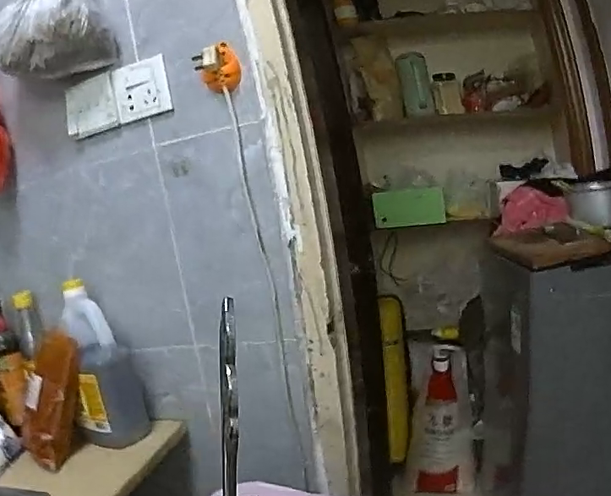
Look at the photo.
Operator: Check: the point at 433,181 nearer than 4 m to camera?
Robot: Yes.
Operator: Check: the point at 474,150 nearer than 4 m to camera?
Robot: Yes.
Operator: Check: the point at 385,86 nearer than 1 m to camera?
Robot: No.
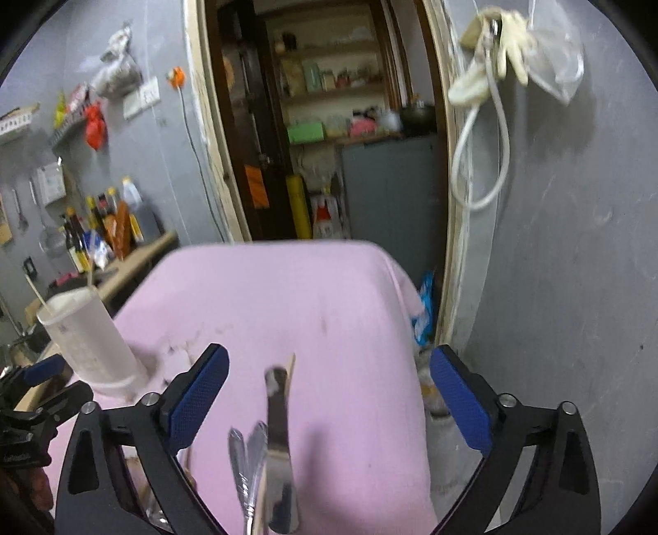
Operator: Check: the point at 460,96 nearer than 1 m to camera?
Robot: Yes.
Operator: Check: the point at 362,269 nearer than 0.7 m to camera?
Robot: Yes.
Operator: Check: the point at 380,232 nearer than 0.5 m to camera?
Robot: No.
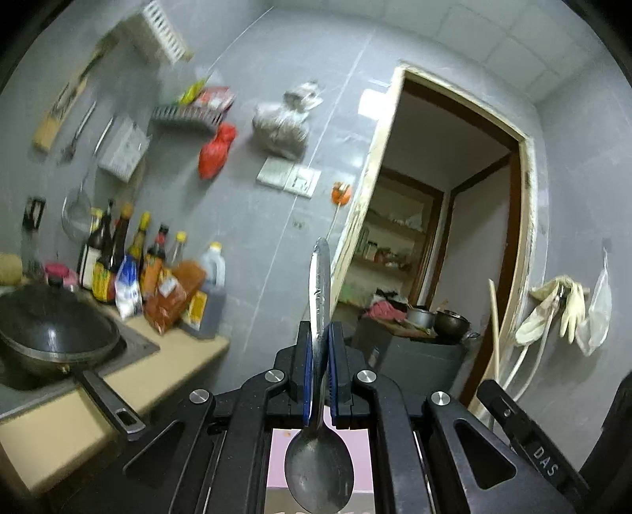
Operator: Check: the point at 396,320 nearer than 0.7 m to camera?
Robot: No.
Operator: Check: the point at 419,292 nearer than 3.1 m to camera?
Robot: Yes.
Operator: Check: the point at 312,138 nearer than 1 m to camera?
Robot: Yes.
